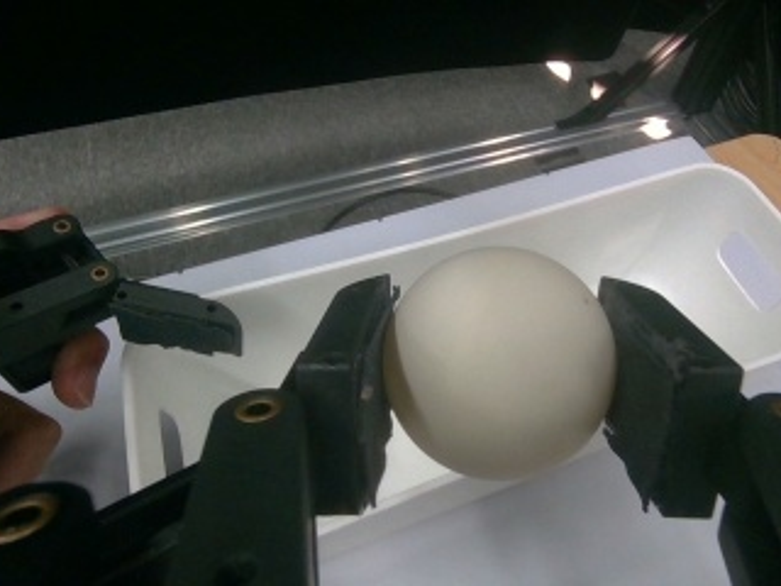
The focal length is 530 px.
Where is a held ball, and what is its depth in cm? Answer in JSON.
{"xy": [494, 357], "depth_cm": 8.3}
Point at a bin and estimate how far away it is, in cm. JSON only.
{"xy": [706, 208], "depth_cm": 27.0}
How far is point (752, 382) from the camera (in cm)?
29.9
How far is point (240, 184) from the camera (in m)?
1.244
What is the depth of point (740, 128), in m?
1.340
